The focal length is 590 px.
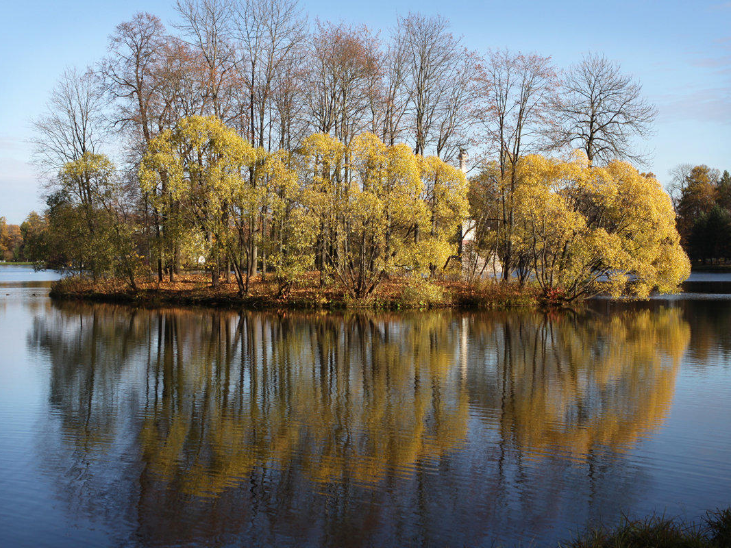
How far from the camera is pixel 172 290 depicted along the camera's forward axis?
35.8m

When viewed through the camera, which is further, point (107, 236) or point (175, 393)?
point (107, 236)

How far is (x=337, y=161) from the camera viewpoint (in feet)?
97.5

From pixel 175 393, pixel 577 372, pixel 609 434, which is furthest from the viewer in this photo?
pixel 577 372

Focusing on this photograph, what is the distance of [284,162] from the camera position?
31.3 m

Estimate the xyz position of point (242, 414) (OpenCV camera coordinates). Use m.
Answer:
(-2.22, 2.54, 10.67)

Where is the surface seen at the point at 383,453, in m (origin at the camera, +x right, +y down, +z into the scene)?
(0.27, 2.64, 8.67)

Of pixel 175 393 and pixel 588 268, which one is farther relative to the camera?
pixel 588 268

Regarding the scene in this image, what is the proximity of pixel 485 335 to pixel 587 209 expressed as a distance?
52.8ft

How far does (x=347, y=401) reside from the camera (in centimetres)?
1164

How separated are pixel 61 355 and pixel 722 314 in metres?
28.1

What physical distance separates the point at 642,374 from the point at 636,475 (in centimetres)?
735

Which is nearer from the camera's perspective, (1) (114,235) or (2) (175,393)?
(2) (175,393)

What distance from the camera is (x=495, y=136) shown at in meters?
36.8

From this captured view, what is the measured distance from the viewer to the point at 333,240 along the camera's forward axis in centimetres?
3047

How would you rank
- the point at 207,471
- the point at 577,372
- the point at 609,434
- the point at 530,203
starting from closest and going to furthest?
1. the point at 207,471
2. the point at 609,434
3. the point at 577,372
4. the point at 530,203

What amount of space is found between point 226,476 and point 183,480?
54cm

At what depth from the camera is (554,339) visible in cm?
2082

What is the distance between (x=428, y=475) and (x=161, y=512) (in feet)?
11.1

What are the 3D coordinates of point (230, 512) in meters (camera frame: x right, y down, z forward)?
(-1.54, 2.72, 6.72)

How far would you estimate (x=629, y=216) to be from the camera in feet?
103

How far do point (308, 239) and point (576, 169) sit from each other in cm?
1456

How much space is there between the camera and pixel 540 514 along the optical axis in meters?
6.72
